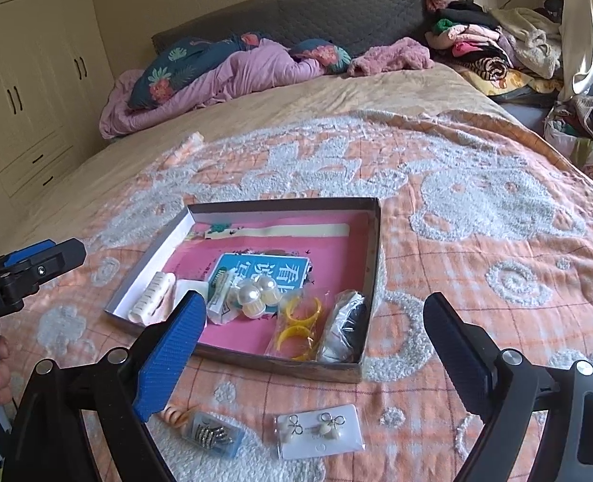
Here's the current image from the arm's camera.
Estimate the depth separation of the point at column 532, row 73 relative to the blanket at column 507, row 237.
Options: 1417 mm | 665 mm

665 mm

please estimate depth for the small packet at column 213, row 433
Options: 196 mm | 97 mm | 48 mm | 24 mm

196 mm

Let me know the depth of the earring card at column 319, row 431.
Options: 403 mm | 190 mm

190 mm

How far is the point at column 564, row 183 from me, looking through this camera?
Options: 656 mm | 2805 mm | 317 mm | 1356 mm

317 mm

